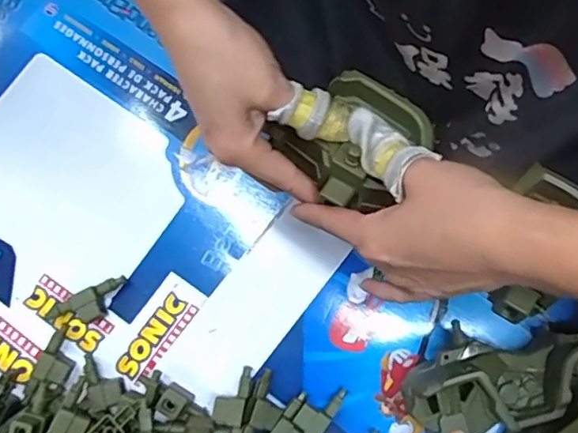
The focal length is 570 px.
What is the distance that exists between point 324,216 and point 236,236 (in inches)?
7.51

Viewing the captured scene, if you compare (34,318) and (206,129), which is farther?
(34,318)

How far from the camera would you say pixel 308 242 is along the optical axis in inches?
18.85

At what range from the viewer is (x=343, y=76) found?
319 mm

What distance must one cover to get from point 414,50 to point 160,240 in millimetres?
304

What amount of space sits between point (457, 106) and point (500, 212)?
0.07 metres

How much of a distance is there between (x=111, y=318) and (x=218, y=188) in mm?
139

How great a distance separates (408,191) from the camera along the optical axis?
0.882ft

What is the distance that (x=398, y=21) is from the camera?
0.837 ft

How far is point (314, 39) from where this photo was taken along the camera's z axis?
33.2 centimetres

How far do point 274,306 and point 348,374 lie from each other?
8.0 cm

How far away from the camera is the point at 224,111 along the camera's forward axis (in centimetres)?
29.1

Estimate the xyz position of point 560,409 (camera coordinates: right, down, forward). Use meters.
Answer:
(0.188, 0.134, 0.381)

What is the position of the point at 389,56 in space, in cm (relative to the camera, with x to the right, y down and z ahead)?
(5.1, -8.1, 29.0)

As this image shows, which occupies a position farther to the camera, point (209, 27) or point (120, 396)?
point (120, 396)

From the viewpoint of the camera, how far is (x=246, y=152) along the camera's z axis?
0.31 meters

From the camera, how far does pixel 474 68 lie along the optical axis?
0.25 metres

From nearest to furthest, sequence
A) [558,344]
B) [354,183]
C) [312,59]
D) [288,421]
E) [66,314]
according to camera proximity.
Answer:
[354,183] → [312,59] → [558,344] → [288,421] → [66,314]

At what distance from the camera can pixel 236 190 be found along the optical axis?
50.4cm

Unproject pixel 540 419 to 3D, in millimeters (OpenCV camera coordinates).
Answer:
(174, 140, 382)

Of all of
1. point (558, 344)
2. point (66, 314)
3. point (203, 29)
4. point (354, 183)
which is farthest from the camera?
point (66, 314)

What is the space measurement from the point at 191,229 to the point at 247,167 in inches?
7.83

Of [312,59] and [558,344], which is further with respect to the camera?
[558,344]
